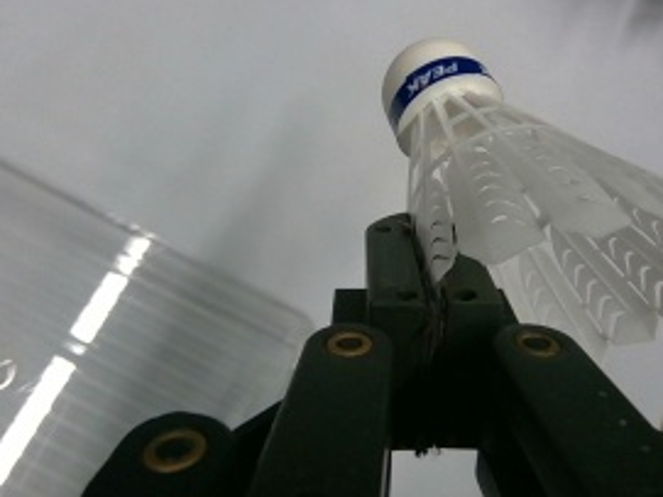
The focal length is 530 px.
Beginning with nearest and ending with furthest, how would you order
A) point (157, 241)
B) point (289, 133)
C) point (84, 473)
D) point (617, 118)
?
point (84, 473)
point (157, 241)
point (289, 133)
point (617, 118)

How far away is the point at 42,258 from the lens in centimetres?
27.5

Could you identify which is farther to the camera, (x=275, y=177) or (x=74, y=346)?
(x=275, y=177)

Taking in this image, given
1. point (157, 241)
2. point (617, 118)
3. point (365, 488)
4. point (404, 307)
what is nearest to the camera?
point (365, 488)

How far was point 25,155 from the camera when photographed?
28.8 cm

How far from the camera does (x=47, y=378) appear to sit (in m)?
0.260

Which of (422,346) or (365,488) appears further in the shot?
(422,346)

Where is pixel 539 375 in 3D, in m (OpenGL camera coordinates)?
(0.027, -0.016, -0.067)

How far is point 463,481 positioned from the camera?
261 millimetres

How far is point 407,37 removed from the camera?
1.081 feet

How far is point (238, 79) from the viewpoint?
0.311 m

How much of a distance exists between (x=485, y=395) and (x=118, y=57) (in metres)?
0.301

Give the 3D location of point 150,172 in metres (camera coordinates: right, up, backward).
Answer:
(-0.097, 0.041, -0.291)

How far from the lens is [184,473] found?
0.055 meters

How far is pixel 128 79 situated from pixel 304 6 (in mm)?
115

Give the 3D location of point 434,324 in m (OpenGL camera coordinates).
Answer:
(0.016, -0.012, -0.082)

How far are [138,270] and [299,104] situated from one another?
129 mm

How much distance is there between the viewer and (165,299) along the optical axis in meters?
0.274

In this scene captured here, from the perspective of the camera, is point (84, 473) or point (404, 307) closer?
point (404, 307)

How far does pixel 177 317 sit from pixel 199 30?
0.557 feet

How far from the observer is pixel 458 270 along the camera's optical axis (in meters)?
0.091

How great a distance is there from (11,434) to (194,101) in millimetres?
190

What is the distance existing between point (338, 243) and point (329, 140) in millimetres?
62
